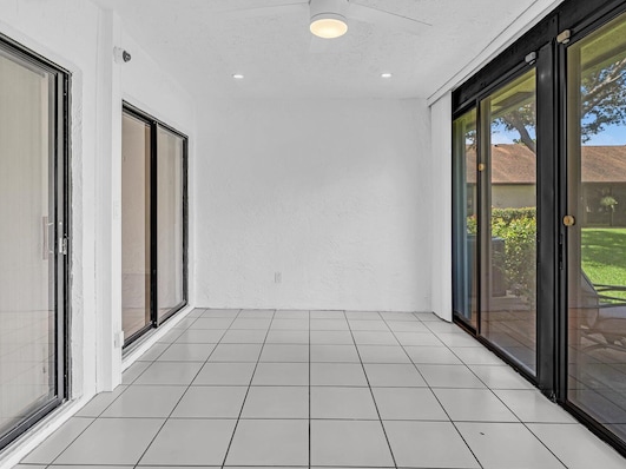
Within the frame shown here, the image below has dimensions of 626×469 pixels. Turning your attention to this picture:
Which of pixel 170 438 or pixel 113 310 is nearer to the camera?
pixel 170 438

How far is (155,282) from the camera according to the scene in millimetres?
4085

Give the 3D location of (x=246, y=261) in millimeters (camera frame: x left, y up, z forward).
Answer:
(809, -321, 5163)

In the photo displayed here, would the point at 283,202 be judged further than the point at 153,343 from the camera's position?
Yes

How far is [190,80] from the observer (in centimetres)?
430

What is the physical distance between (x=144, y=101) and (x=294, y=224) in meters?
2.22

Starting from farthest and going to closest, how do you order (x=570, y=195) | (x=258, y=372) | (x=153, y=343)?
(x=153, y=343) > (x=258, y=372) > (x=570, y=195)

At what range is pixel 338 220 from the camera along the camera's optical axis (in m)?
5.11

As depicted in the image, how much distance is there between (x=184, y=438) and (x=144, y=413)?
0.44 metres

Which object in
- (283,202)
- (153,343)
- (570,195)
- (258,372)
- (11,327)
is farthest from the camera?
(283,202)

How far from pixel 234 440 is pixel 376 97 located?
13.1 feet

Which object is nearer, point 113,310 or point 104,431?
point 104,431

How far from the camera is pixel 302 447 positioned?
87.0 inches

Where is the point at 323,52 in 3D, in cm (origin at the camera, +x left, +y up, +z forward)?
(-9, 155, 353)

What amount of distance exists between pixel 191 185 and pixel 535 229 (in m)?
3.70

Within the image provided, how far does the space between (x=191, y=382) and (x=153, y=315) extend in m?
1.28

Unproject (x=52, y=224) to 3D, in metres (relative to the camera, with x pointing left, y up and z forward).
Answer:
(1.53, 0.06, 2.47)

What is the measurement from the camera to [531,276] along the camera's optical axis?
3.11m

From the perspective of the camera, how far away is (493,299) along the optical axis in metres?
3.76

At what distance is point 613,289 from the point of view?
2.28 metres

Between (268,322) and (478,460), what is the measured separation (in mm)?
2838

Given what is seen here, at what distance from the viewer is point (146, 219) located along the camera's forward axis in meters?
3.96

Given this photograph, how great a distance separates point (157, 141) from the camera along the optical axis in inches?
161
